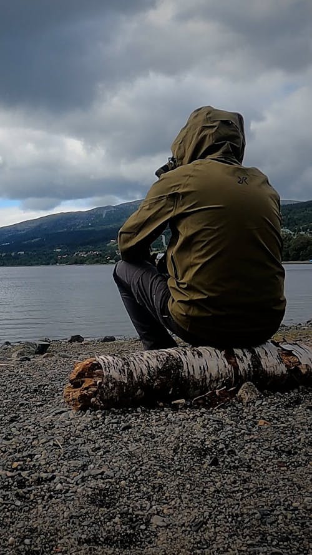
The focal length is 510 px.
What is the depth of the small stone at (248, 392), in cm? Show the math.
Edges: (238, 400), (254, 385)
Physical size ≈ 18.9 cm
Size in the image = sqrt((254 - 238)^2 + (400 - 385)^2) = 22 px
Distance = focal length * physical size / size in the image = 510 * 18.9 / 22 = 438.1 cm
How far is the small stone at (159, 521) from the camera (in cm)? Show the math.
Edges: (150, 519), (168, 525)
Physical size ≈ 9.4 cm
Size in the image = sqrt((168 - 150)^2 + (525 - 519)^2) = 19 px
Distance = focal length * physical size / size in the image = 510 * 9.4 / 19 = 252.3 cm
